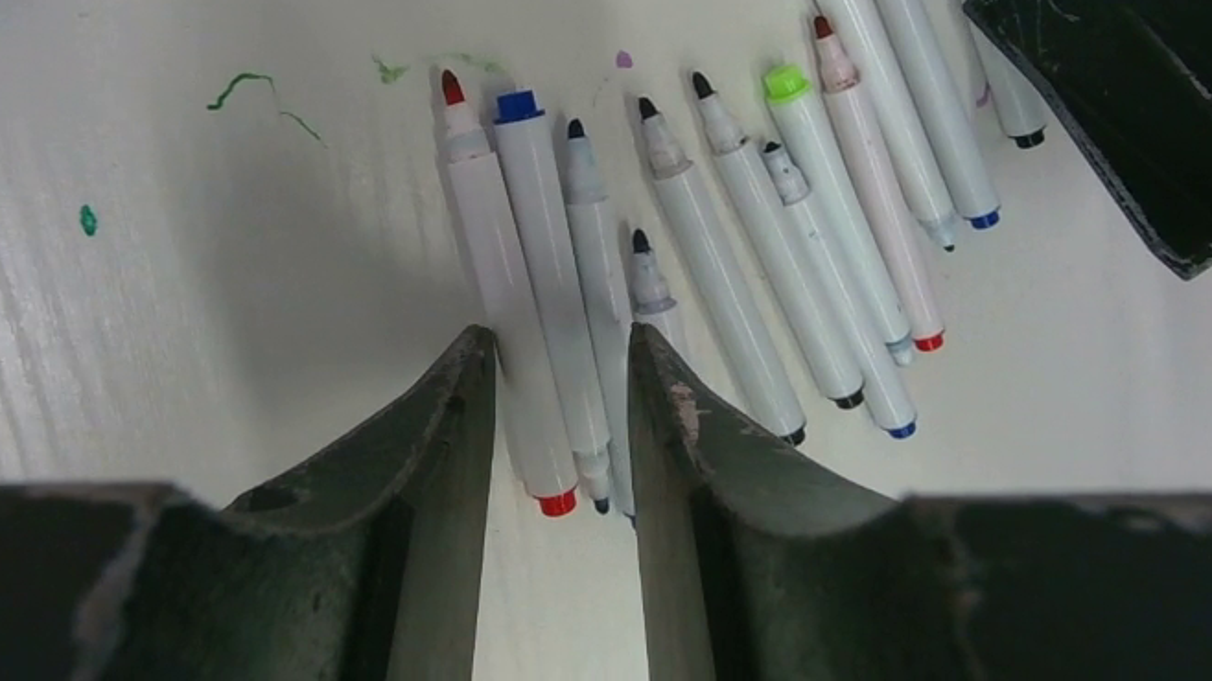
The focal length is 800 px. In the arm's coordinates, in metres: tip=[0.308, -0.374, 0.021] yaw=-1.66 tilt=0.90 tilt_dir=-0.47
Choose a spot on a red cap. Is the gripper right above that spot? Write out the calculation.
Red cap: pixel (555, 505)
Where the gripper would land: (540, 332)
Offset right in the picture ≈ 0.003 m
Offset up in the picture ≈ -0.037 m
Picture right, in the arm's axes = (cos(yaw), sin(yaw)) = (cos(-1.66), sin(-1.66)) = (-0.089, -0.996)
Picture up, in the arm's axes = (-sin(yaw), cos(yaw)) = (0.996, -0.089)
Move = offset right × picture right + offset up × picture up = 0.003 × (-0.089, -0.996) + (-0.037) × (0.996, -0.089) = (-0.037, 0.000) m
New position = tip + move = (0.308, -0.374) + (-0.037, 0.000) = (0.271, -0.374) m
Distance to move = √((-0.037)² + 0.000²) = 0.037 m
Lined up (within 0.02 m)? 0.037 ≥ 0.02, so no
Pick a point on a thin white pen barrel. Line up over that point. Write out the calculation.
Thin white pen barrel: pixel (533, 418)
Where the gripper would land: (540, 332)
Offset right in the picture ≈ -0.001 m
Offset up in the picture ≈ -0.018 m
Picture right, in the arm's axes = (cos(yaw), sin(yaw)) = (cos(-1.66), sin(-1.66)) = (-0.089, -0.996)
Picture up, in the arm's axes = (-sin(yaw), cos(yaw)) = (0.996, -0.089)
Move = offset right × picture right + offset up × picture up = -0.001 × (-0.089, -0.996) + (-0.018) × (0.996, -0.089) = (-0.018, 0.003) m
New position = tip + move = (0.308, -0.374) + (-0.018, 0.003) = (0.290, -0.371) m
Distance to move = √((-0.018)² + 0.003²) = 0.018 m
Already lined up (within 0.02 m)? 0.018 < 0.02, so yes
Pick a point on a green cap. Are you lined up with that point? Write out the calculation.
Green cap: pixel (789, 83)
Where the gripper would land: (540, 332)
Offset right in the picture ≈ 0.055 m
Offset up in the picture ≈ 0.050 m
Picture right, in the arm's axes = (cos(yaw), sin(yaw)) = (cos(-1.66), sin(-1.66)) = (-0.089, -0.996)
Picture up, in the arm's axes = (-sin(yaw), cos(yaw)) = (0.996, -0.089)
Move = offset right × picture right + offset up × picture up = 0.055 × (-0.089, -0.996) + 0.050 × (0.996, -0.089) = (0.045, -0.059) m
New position = tip + move = (0.308, -0.374) + (0.045, -0.059) = (0.353, -0.433) m
Distance to move = √(0.045² + (-0.059)²) = 0.074 m
Lined up (within 0.02 m)? 0.074 ≥ 0.02, so no
